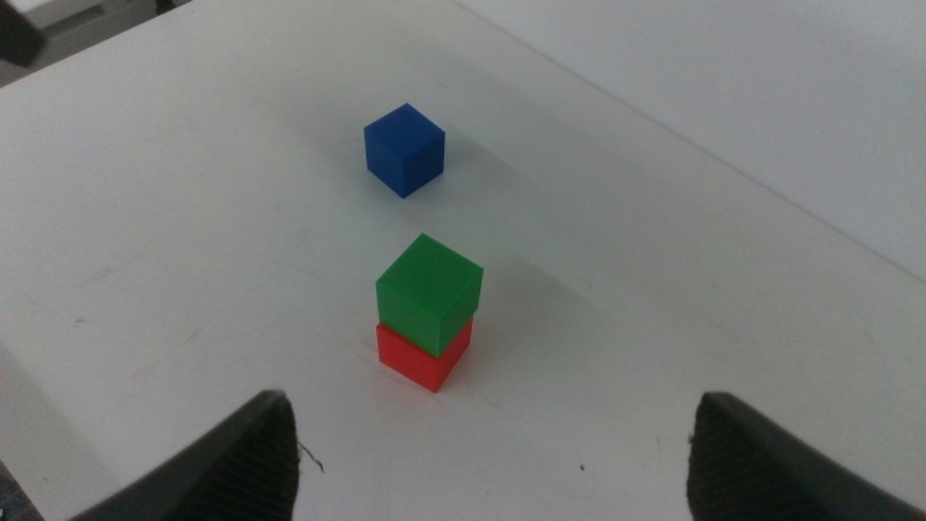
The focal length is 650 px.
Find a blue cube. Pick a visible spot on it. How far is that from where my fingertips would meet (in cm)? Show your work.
Where the fingertips would meet: pixel (493, 440), depth ~ 11.9 cm
Blue cube: pixel (402, 138), depth ~ 54.9 cm
Ahead = object depth - fingertip depth = 54.9 - 11.9 = 43.0 cm
Right of the fingertips ~ -5.0 cm
Down from the fingertips ~ -13.8 cm
Total distance = sqrt(ahead**2 + right**2 + down**2) = sqrt(43.0**2 + (-5.0)**2 + (-13.8)**2) = 45.4 cm
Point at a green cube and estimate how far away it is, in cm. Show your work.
Location: (428, 287)
Edge pixels: (400, 335), (455, 252)
Apparent size = sqrt((455 - 400)**2 + (335 - 252)**2) = 100 px
Physical size ~ 6.7 cm
Distance = focal length * physical size / apparent size = 650 * 6.7 / 100 = 43.5 cm
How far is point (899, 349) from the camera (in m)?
0.53
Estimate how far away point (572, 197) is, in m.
0.60
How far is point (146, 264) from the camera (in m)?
0.53
